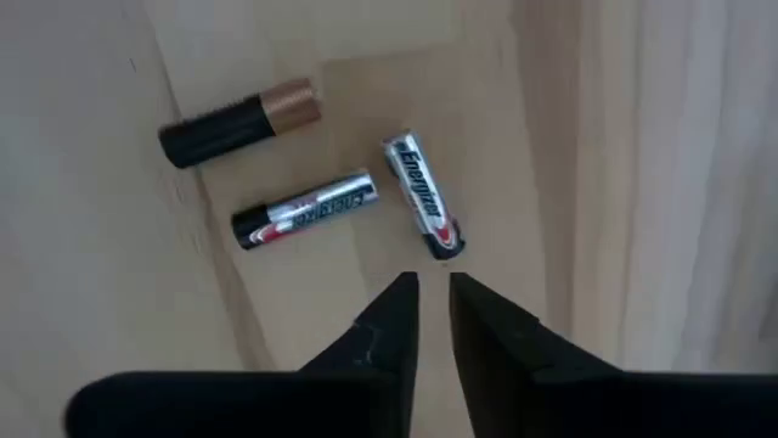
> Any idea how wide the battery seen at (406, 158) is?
1.1 centimetres, roughly.
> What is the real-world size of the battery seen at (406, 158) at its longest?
I'd guess 4.8 centimetres.
